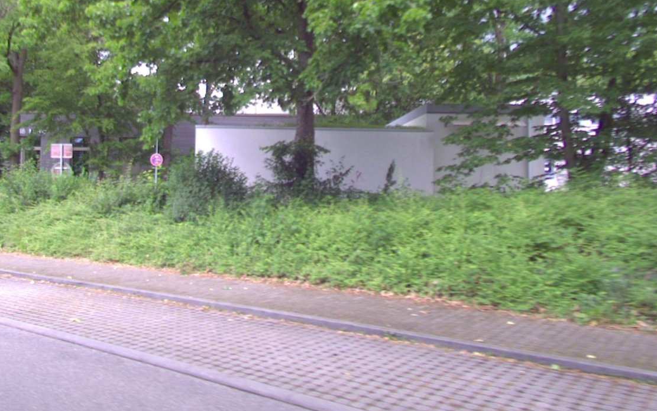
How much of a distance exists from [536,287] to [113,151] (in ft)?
89.6

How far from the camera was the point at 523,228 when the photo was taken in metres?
8.14

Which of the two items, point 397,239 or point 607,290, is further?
point 397,239

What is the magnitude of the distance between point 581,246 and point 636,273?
3.33ft

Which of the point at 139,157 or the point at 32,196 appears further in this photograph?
the point at 139,157

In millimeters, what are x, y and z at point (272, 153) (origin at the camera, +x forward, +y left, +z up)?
(13621, 1295, 1165)

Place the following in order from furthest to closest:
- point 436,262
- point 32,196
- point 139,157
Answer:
point 139,157, point 32,196, point 436,262

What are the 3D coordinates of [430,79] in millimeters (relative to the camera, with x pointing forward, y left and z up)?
(30205, -4914, 6067)

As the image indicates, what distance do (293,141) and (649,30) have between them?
683 centimetres

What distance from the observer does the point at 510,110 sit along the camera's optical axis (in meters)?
15.0

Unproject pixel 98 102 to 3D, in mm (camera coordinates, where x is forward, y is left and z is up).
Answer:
(28999, 11905, 5199)

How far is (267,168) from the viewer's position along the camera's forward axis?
1595cm

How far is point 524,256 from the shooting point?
7684 millimetres

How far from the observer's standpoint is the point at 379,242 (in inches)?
346

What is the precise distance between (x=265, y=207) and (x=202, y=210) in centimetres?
237

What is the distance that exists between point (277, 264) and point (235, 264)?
0.76 metres

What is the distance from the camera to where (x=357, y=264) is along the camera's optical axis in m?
8.53

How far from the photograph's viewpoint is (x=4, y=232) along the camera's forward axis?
1307 cm

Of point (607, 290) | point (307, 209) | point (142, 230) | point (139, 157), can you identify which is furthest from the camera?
point (139, 157)

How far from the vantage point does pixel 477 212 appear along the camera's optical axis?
8888 mm

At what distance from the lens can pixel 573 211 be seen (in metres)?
8.47

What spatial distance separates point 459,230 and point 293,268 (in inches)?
94.8

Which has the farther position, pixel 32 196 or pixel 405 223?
pixel 32 196
